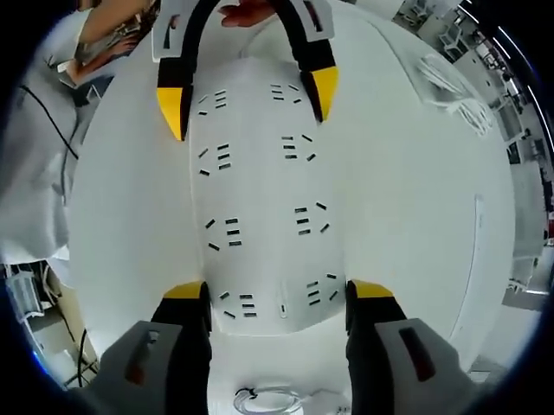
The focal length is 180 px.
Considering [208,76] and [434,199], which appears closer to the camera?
[208,76]

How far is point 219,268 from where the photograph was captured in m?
0.10

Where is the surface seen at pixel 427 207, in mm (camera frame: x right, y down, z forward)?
(157, 3, 146)

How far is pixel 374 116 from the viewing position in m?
0.15

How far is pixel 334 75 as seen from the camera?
0.11m

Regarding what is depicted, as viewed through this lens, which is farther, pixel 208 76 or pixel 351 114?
pixel 351 114

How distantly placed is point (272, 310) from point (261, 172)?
0.08 m

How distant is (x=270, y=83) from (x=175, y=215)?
0.414 ft

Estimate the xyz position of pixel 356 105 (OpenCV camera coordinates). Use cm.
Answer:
(7.7, -9.9, 14.9)

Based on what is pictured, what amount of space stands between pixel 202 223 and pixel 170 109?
87 millimetres

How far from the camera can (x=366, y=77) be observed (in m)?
0.16

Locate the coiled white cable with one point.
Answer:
[268,399]

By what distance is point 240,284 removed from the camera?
98mm

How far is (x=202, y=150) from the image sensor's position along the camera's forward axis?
0.11 m

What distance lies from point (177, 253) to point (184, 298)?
5.4 centimetres

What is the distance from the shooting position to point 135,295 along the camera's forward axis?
0.11m

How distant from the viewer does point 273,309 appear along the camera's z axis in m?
0.10
